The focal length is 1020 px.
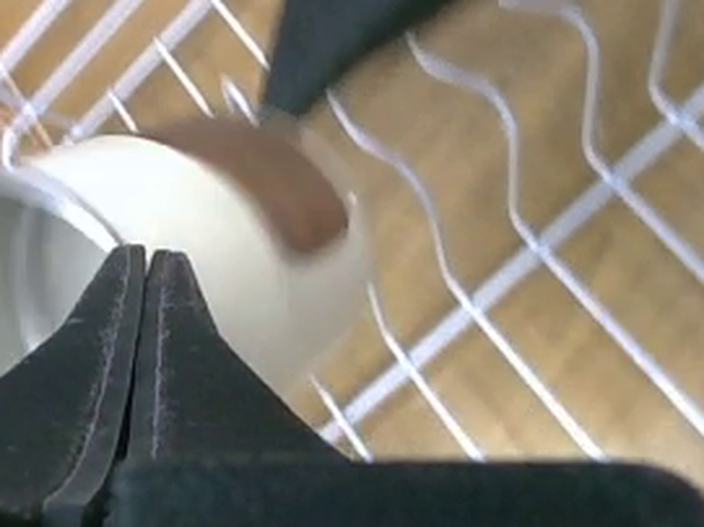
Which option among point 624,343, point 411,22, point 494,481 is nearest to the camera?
point 494,481

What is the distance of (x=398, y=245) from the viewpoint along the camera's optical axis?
0.390 m

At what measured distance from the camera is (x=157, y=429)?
0.083 m

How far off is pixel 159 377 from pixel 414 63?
31.6cm

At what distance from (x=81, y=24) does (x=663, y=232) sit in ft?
0.909

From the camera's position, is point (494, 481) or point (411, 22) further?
point (411, 22)

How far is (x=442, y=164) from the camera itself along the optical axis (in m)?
0.386

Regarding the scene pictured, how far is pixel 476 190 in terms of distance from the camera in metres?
0.380

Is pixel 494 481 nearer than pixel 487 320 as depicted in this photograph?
Yes

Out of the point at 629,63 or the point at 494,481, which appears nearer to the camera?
the point at 494,481

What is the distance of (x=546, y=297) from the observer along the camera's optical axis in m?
0.366

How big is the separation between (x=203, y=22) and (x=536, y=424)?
216 mm

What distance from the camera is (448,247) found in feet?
1.253

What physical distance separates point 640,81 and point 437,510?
0.346m

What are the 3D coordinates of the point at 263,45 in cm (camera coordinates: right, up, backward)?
(-3.7, 9.2, -42.4)

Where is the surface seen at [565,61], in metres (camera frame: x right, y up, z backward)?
(0.075, 0.073, -0.372)

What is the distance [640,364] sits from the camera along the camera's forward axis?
349mm

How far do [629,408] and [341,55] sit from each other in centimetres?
18.9

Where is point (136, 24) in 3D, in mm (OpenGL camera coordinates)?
(-99, 110, -454)

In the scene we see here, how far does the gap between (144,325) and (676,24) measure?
0.959 feet

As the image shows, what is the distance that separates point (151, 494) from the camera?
34 mm

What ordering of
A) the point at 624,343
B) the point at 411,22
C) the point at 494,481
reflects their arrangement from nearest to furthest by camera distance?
the point at 494,481
the point at 411,22
the point at 624,343

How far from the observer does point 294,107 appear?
0.226 metres
